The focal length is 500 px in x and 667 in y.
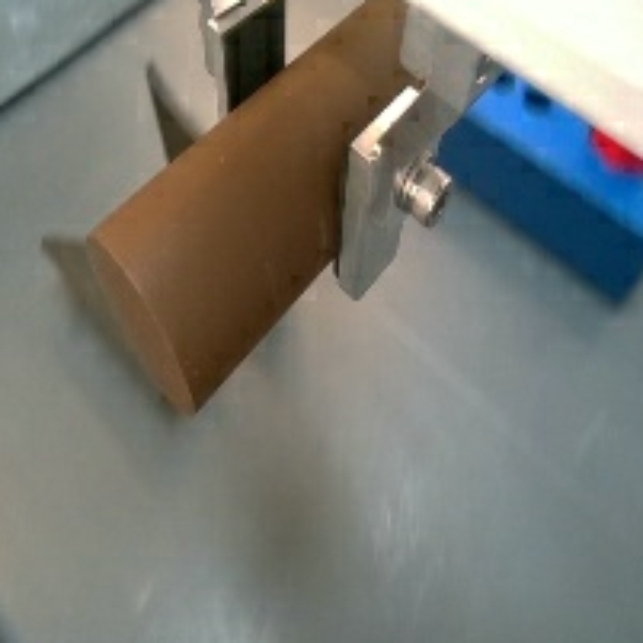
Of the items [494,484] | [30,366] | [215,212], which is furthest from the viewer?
[30,366]

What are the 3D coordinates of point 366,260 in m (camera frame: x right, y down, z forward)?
(0.011, -0.011, 0.122)

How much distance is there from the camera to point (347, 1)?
0.46 meters

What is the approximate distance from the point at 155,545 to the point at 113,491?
0.04 metres

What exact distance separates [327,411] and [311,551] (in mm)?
62

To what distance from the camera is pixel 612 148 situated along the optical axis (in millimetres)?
309

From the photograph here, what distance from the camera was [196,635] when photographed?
0.822 ft

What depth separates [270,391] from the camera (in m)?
0.30

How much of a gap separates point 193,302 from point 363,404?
0.21 metres

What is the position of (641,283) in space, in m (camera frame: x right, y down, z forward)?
(0.208, -0.019, 0.341)

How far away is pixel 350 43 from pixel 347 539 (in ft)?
0.66

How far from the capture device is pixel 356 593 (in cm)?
26.2

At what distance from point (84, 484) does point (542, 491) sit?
0.26m

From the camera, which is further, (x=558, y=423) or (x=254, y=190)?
(x=558, y=423)

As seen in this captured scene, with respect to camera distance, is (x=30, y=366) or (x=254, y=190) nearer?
(x=254, y=190)

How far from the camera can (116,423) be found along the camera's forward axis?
0.29 m

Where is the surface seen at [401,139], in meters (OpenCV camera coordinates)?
(0.017, -0.029, 0.108)

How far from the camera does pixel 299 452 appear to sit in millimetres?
290

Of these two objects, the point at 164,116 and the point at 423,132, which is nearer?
the point at 423,132

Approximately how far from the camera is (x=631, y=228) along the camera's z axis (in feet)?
0.98

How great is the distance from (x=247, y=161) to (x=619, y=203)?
0.889ft

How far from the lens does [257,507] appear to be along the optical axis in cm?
27.7

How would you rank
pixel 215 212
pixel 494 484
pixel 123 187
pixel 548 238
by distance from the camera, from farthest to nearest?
pixel 123 187
pixel 548 238
pixel 494 484
pixel 215 212
